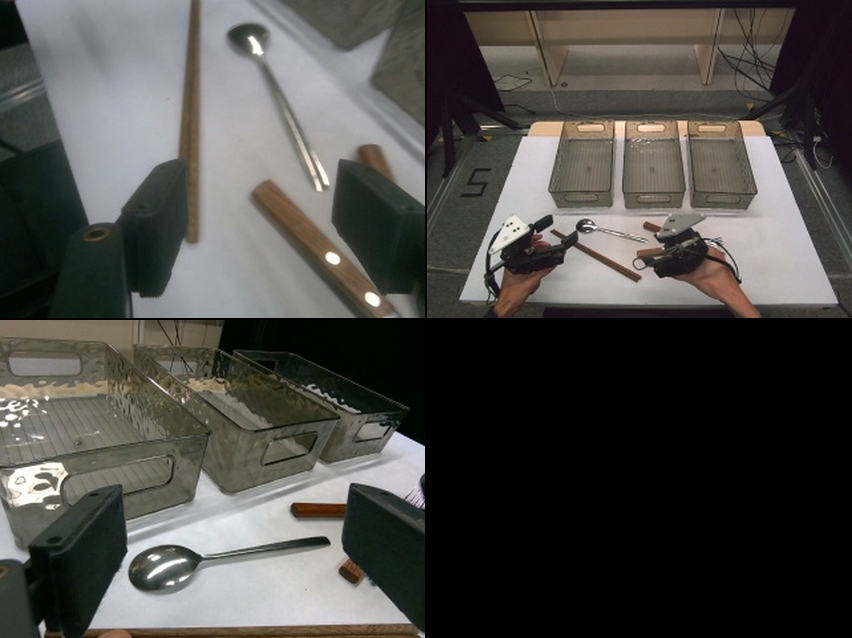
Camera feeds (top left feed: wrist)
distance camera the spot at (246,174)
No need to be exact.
Somewhere near 20 centimeters.
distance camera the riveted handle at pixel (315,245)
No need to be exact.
Somewhere near 16 centimeters.
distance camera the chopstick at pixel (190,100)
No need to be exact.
Somewhere near 24 centimeters.
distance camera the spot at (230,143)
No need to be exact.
Somewhere near 21 centimeters.
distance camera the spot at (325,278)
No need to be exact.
Somewhere near 16 centimeters.
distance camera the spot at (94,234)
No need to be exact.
Somewhere near 7 centimeters.
